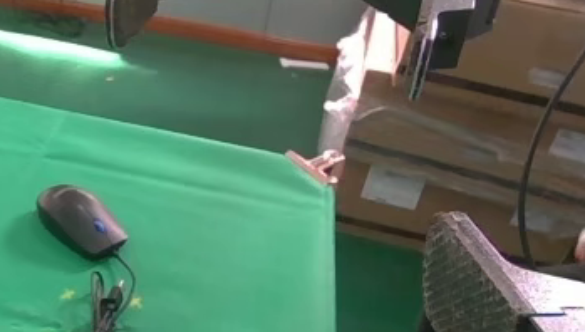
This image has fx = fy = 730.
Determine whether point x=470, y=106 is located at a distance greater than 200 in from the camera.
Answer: no
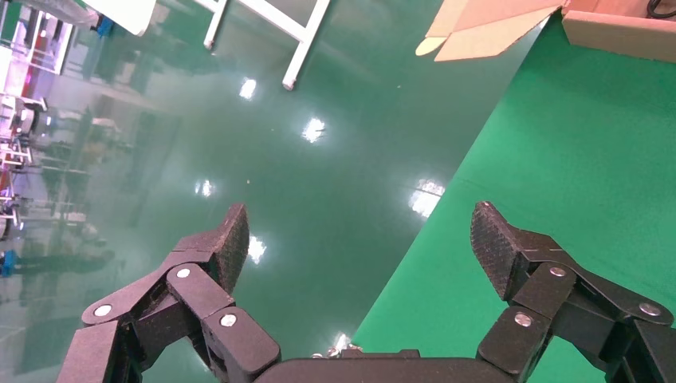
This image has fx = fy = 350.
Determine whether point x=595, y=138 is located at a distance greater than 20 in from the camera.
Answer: no
